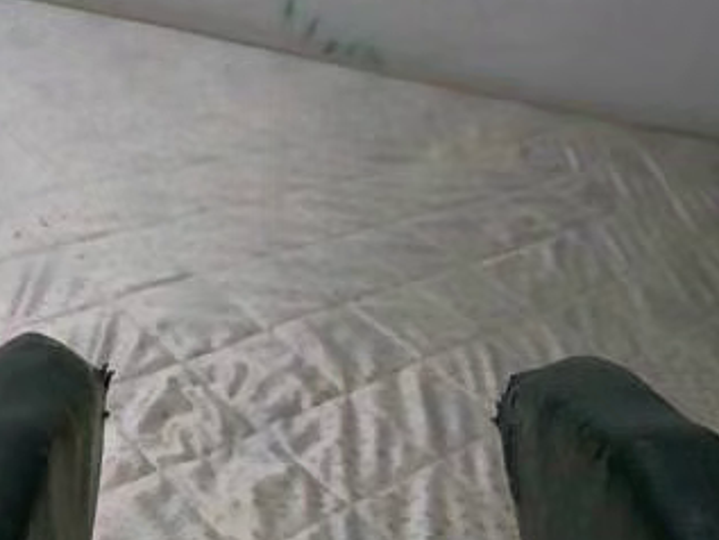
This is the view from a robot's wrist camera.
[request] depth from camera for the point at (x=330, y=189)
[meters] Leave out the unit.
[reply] 1.083
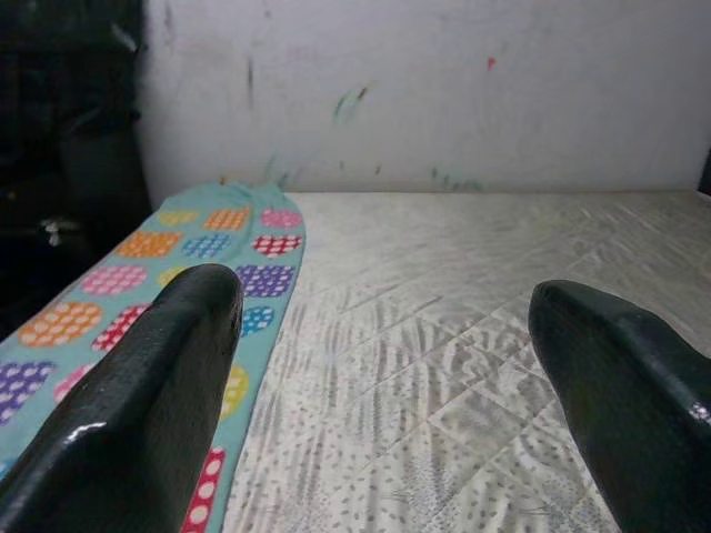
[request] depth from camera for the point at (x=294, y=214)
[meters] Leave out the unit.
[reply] 1.303
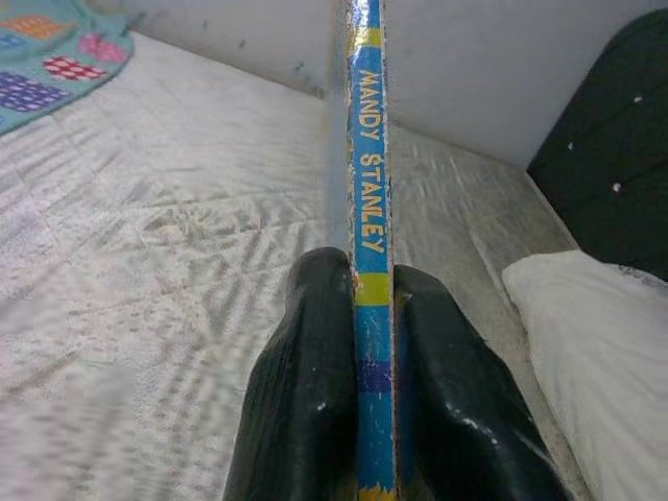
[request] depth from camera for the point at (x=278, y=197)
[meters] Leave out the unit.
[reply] 0.822
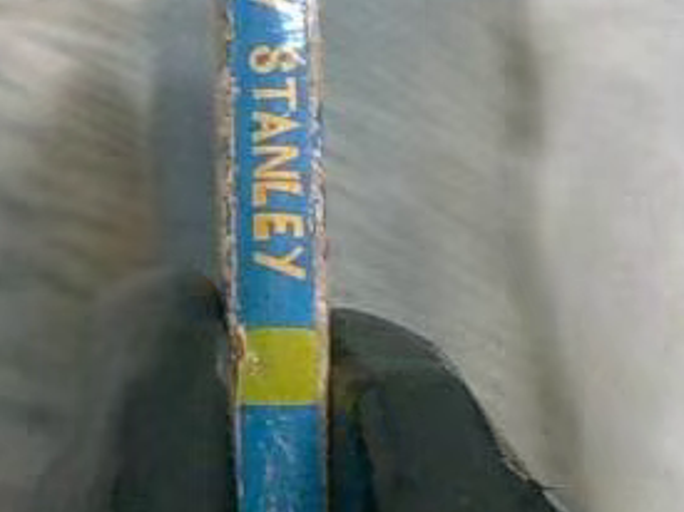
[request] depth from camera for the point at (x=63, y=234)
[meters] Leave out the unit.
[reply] 0.237
